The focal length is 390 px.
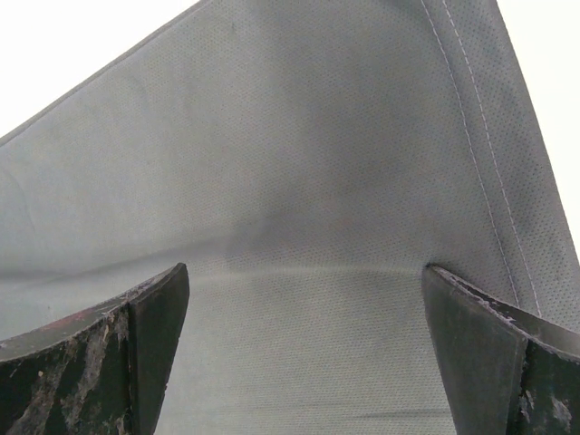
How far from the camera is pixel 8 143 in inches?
9.80

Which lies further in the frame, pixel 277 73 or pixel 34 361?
pixel 277 73

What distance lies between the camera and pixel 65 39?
215 millimetres

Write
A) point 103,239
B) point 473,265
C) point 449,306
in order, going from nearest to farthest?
point 449,306 < point 473,265 < point 103,239

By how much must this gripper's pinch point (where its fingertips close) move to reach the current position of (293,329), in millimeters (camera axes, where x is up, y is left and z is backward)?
(-30, 4, -31)

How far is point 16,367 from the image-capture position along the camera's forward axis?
6.5 cm

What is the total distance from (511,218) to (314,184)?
0.250 feet

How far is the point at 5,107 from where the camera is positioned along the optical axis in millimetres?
245

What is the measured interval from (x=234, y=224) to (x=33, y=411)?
4.80 inches

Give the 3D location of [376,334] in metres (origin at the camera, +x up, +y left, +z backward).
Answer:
(-0.049, -0.037, -0.162)

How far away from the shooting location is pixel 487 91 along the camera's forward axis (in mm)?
131

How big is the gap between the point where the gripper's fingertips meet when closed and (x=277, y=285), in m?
0.034

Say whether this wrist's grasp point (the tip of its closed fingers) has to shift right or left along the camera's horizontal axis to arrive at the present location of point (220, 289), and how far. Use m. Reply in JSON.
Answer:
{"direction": "left", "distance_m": 0.040}

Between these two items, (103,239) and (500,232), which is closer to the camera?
(500,232)

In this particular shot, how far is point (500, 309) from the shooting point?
0.318 ft

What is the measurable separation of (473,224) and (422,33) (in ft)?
0.234

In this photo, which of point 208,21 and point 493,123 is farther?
point 208,21

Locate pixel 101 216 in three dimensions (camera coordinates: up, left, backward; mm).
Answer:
(1, 104, -223)

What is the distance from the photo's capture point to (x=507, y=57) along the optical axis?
12.7 centimetres

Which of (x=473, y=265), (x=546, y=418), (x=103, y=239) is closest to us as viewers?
(x=546, y=418)

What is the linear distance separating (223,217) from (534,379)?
0.468 feet

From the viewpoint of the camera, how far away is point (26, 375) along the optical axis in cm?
6.7

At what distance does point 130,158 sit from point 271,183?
0.083 m

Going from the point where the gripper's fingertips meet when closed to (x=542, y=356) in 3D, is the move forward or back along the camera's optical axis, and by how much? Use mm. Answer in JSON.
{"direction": "back", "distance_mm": 78}

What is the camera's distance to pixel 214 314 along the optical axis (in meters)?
0.199

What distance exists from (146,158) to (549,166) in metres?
0.178

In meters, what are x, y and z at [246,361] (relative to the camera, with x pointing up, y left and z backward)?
(-0.071, 0.021, -0.194)
